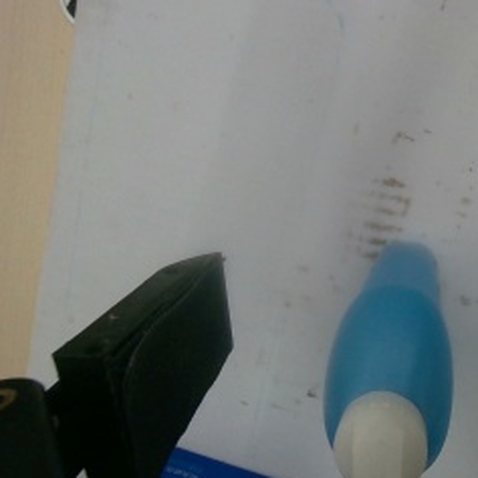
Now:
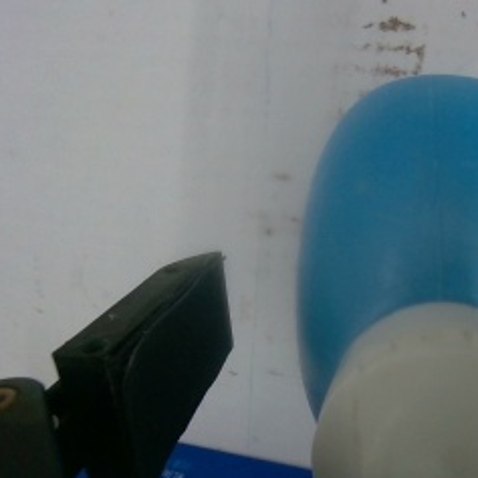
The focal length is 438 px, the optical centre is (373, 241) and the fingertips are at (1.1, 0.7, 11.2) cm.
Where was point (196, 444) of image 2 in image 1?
[205, 455]
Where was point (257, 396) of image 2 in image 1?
[261, 422]
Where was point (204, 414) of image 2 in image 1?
[217, 432]
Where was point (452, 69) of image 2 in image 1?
[427, 215]
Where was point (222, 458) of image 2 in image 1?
[227, 469]
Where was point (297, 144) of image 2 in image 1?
[317, 248]
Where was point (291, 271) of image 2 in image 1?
[299, 334]
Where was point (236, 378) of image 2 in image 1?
[247, 407]
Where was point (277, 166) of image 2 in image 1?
[300, 261]
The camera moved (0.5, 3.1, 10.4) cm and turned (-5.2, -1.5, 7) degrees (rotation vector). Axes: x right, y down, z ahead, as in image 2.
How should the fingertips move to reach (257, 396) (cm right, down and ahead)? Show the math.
Same point in image 1: (261, 422)
Lens distortion: small
Corrected for the turn = (261, 422) rotated by (5.2, 1.5, -7) degrees = (296, 387)
Parallax in x = 296 − 257 = 39 px
Pixels from centre = 296 − 373 = -77 px
Depth = (focal length × move right − pixels from centre × move ahead) ÷ parallax = (438 × 0.5 − (-77) × 10.4) ÷ 39 = (219 − (-800.8)) ÷ 39 = 1019.8 ÷ 39 = 26.1 cm
Right of the camera = (x − centre x) × depth ÷ focal length = (257 − 373) × 26.1 ÷ 438 = -6.9 cm
Down from the camera = (y − centre y) × depth ÷ focal length = (396 − 241) × 26.1 ÷ 438 = 9.2 cm
From the fingertips = (right, down, depth) − fingertips = (-6.9, 9.2, 26.1) − (1.1, 0.7, 11.2) = (-8.0, 8.5, 14.9) cm
Between the fingers? no
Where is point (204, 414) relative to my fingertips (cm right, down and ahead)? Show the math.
Same point in image 1: (217, 432)
Lens distortion: small
Corrected for the turn = (217, 432) rotated by (5.2, 1.5, -7) degrees = (256, 401)
Parallax in x = 256 − 204 = 52 px
Pixels from centre = 256 − 373 = -117 px
Depth = (focal length × move right − pixels from centre × move ahead) ÷ parallax = (438 × 0.5 − (-117) × 10.4) ÷ 52 = (219 − (-1216.8)) ÷ 52 = 1435.8 ÷ 52 = 27.6 cm
Right of the camera = (x − centre x) × depth ÷ focal length = (204 − 373) × 27.6 ÷ 438 = -10.6 cm
Down from the camera = (y − centre y) × depth ÷ focal length = (414 − 241) × 27.6 ÷ 438 = 10.9 cm
From the fingertips = (right, down, depth) − fingertips = (-10.6, 10.9, 27.6) − (1.1, 0.7, 11.2) = (-11.7, 10.2, 16.4) cm
Between the fingers? no
